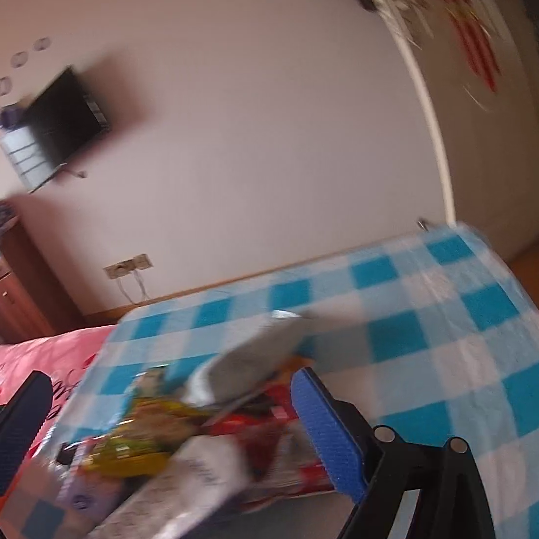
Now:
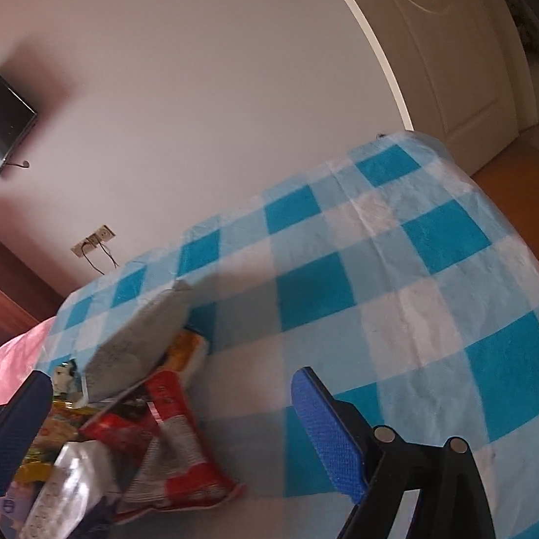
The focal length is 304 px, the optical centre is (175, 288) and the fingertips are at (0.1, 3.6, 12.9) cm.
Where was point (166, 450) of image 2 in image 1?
[294, 445]
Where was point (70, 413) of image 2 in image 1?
[181, 413]
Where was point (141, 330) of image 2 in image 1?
[267, 346]
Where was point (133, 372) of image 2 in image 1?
[248, 382]
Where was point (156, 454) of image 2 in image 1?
[288, 448]
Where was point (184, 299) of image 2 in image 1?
[305, 326]
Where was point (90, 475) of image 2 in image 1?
[226, 466]
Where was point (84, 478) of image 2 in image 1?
[218, 470]
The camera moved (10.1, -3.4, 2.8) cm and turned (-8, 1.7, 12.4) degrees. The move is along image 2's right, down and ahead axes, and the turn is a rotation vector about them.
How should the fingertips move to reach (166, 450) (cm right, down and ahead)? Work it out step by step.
In image 1: (294, 445)
Lens distortion: too large to triangulate
Estimated depth: about 16.4 cm
Right of the camera: about -0.5 cm
Down from the camera: about 9.7 cm
Offset = (right, down, depth) - fingertips = (-0.5, 9.7, 16.4) - (0.1, 3.6, 12.9) = (-0.6, 6.1, 3.5) cm
Is that point where the fingertips would close? no
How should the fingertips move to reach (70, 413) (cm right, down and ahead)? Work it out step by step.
In image 1: (181, 413)
Lens distortion: too large to triangulate
Estimated depth: about 21.9 cm
Right of the camera: about -8.4 cm
Down from the camera: about 10.1 cm
Offset = (right, down, depth) - fingertips = (-8.4, 10.1, 21.9) - (0.1, 3.6, 12.9) = (-8.5, 6.5, 9.0) cm
Is that point where the fingertips would close? no
